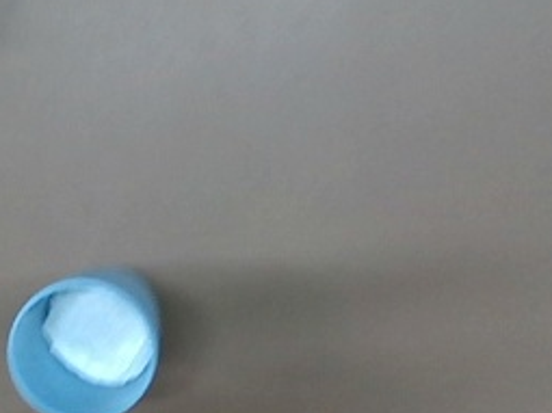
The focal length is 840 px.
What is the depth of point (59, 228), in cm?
54.1
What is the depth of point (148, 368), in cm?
47.0
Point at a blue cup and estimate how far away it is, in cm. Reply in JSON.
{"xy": [87, 336], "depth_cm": 50.2}
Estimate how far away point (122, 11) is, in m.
0.522
